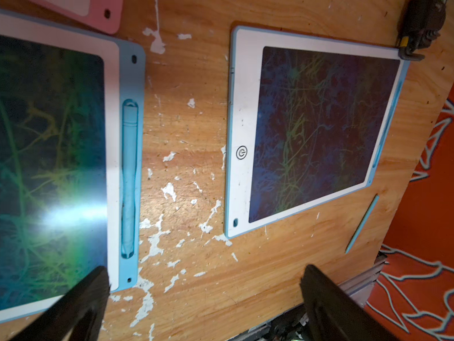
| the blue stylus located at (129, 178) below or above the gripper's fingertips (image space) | above |
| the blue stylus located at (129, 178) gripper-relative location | left 5.7 centimeters, up 1.4 centimeters and forward 6.7 centimeters |
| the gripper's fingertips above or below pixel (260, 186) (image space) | below |
